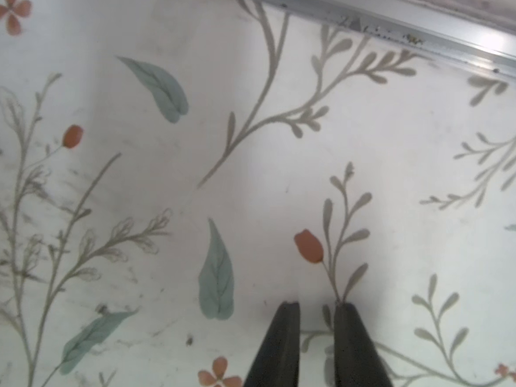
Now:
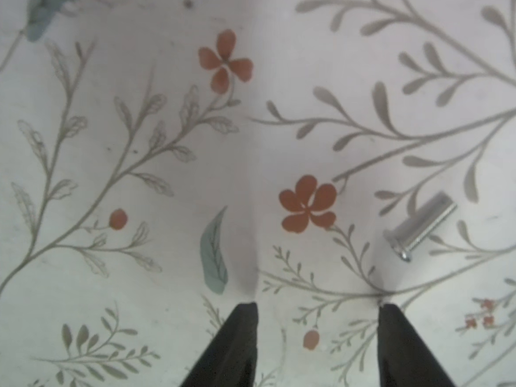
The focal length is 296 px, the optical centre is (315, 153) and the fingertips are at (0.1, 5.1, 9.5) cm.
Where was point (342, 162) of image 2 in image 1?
out of view
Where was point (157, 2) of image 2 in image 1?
[165, 342]
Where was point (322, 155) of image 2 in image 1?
out of view
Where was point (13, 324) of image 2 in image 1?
out of view
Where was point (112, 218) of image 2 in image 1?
out of view
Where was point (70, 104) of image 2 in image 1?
out of view
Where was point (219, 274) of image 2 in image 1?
out of view
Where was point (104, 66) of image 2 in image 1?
out of view
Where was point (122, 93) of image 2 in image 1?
out of view
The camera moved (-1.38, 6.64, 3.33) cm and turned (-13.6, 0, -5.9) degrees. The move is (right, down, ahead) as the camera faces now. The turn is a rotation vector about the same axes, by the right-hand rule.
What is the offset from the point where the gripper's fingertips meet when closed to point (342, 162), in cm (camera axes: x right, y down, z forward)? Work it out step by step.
Same point in image 1: out of view, so can't triangulate
Depth by eye ~ 8.8 cm
Right of the camera = (x - centre x) * depth / focal length = (342 - 315) * 8.8 / 296 = 0.8 cm
Down from the camera = (y - centre y) * depth / focal length = (162 - 153) * 8.8 / 296 = 0.3 cm
From the fingertips = (right, down, depth) - fingertips = (0.8, 0.3, 8.8) - (0.1, 5.1, 9.5) = (0.7, -4.8, -0.7) cm
Between the fingers? no
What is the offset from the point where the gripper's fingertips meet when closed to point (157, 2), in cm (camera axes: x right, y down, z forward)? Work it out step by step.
Same point in image 1: (165, 342)
Lens distortion: small, but non-square pixels can throw off triangulation
Depth by eye ~ 7.9 cm
Right of the camera ~ -4.2 cm
Down from the camera ~ -3.7 cm
From the fingertips = (right, down, depth) - fingertips = (-4.2, -3.7, 7.9) - (0.1, 5.1, 9.5) = (-4.3, -8.8, -1.6) cm
Between the fingers? no
